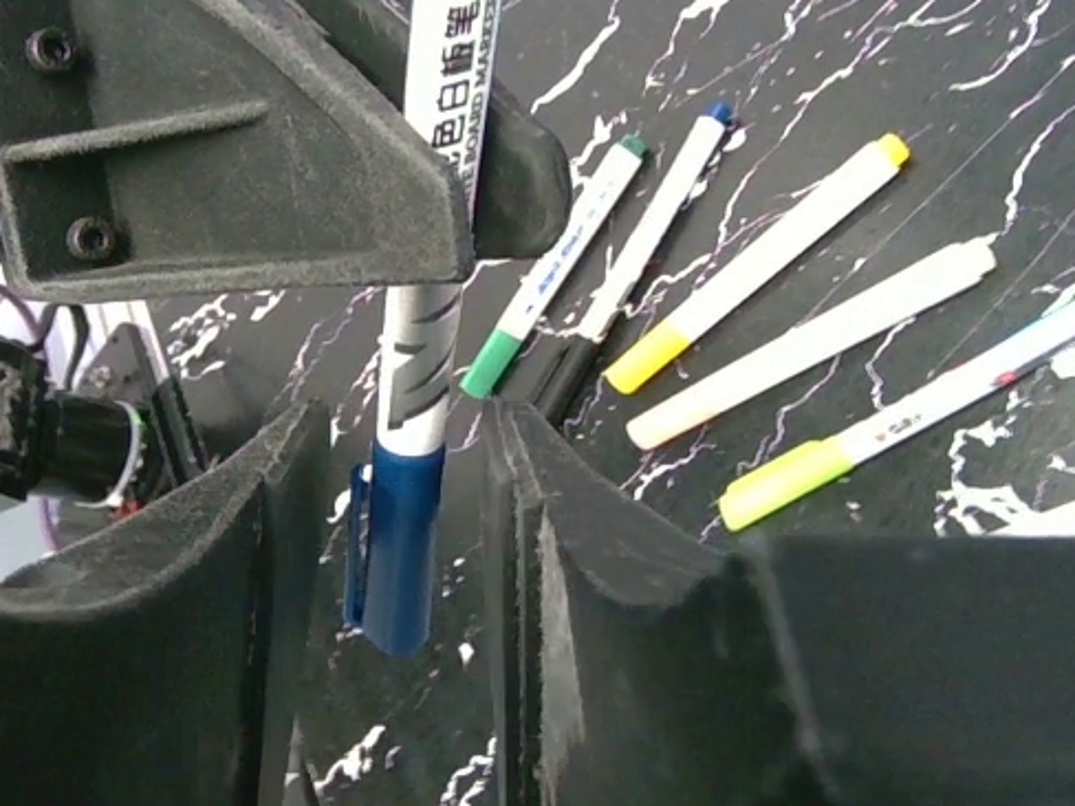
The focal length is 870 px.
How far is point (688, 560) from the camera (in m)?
0.080
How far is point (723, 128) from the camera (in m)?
0.318
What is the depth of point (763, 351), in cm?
28.1
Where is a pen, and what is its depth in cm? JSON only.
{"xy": [805, 470], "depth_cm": 25.9}
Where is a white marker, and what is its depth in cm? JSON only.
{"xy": [957, 267], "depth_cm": 24.9}
